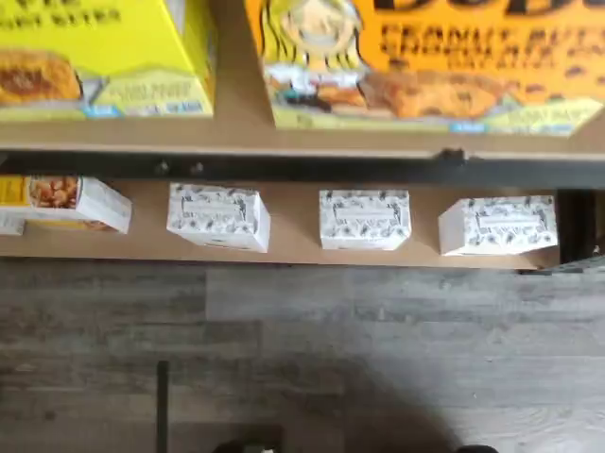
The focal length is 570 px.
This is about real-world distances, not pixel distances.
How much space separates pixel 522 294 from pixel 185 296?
0.595 meters

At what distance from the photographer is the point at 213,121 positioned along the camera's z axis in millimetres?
305

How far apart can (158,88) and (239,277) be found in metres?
0.775

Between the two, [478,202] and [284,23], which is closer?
[284,23]

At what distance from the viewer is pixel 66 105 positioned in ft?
0.931

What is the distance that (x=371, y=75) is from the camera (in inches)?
9.07

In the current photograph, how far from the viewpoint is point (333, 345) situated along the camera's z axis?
1002 millimetres

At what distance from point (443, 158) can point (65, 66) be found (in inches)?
7.41

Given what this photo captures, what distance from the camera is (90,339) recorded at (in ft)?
3.350

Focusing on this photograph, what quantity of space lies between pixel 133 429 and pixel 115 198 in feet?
1.338

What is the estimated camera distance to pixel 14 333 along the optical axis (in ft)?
3.372

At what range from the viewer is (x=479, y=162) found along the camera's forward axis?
0.311 metres

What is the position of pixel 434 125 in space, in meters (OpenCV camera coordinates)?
(0.062, -0.056, 0.284)

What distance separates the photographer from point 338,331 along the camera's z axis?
3.298 feet

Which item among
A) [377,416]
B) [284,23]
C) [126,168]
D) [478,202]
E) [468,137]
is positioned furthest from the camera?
[377,416]

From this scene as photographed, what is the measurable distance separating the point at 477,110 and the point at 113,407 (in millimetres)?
923

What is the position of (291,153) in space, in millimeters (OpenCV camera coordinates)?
(-10, -45, 303)

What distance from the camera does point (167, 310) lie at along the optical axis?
1023 millimetres

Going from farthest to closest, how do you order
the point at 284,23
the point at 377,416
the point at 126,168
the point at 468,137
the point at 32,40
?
the point at 377,416, the point at 126,168, the point at 468,137, the point at 32,40, the point at 284,23

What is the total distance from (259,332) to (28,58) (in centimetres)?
81.0

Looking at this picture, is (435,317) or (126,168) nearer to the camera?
(126,168)

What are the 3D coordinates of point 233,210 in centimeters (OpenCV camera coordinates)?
(-10.5, -3.6, 77.7)

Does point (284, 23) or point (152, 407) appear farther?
point (152, 407)
